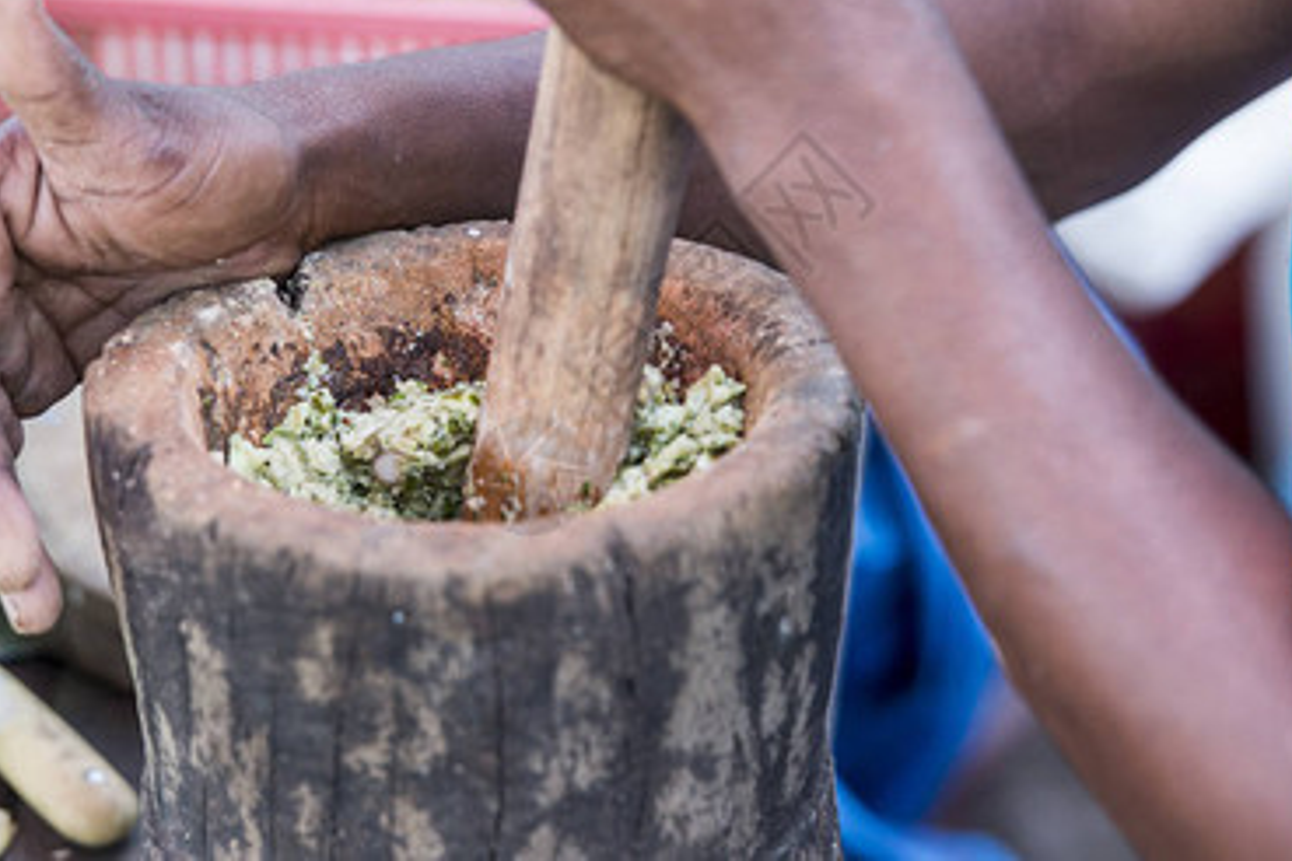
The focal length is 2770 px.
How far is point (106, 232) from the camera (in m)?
0.762
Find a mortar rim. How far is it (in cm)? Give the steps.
Position in the image: (449, 547)
Endpoints: (92, 449), (856, 414)
Size in pixels = sqrt((856 - 92)^2 + (449 - 414)^2) = 765 px
Real size ≈ 19.2 cm
Distance = focal length * real size / size in pixels = 2770 * 19.2 / 765 = 69.5 cm
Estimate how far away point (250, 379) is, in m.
0.761
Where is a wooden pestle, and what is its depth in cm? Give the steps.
Position in the image: (575, 288)
Endpoints: (533, 516), (617, 78)
Size in pixels = sqrt((617 - 533)^2 + (516 - 78)^2) = 446 px
Real size ≈ 11.4 cm
Distance = focal length * real size / size in pixels = 2770 * 11.4 / 446 = 70.8 cm
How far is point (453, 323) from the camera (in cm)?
80.3
